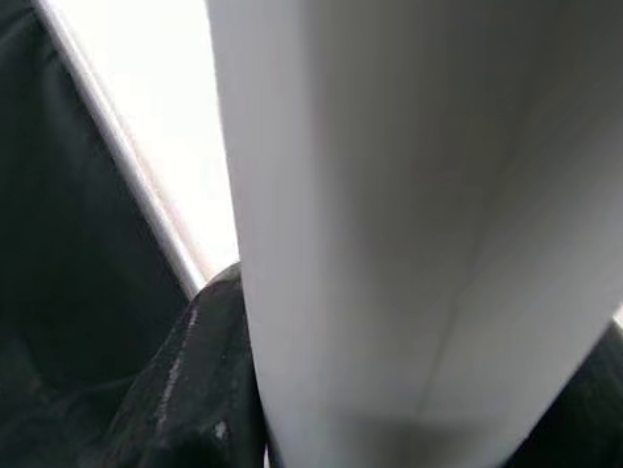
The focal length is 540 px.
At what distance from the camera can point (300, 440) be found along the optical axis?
0.064m

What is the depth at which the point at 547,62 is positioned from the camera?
4.3 cm

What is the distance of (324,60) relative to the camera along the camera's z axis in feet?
0.153

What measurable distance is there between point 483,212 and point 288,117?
0.021m

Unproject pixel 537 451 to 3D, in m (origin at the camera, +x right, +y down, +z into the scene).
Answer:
(0.026, 0.025, 0.061)

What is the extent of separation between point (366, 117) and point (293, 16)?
0.43 inches

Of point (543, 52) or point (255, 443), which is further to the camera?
point (255, 443)

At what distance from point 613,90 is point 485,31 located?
1.3 centimetres

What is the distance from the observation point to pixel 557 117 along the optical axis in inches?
1.80

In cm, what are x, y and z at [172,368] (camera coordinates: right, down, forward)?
(-1.6, 1.5, 6.3)

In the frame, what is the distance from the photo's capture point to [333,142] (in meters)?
0.051

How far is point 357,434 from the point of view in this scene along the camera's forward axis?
59 millimetres

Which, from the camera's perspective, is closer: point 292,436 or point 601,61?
point 601,61

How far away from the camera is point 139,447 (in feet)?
0.185

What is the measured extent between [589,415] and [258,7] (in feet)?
0.178

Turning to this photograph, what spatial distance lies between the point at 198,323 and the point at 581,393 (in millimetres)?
45

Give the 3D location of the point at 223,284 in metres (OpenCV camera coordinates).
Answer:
(-0.012, 0.007, 0.073)

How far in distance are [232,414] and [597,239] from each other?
43 millimetres

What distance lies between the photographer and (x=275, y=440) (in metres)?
0.068

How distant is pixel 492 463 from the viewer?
0.063 meters
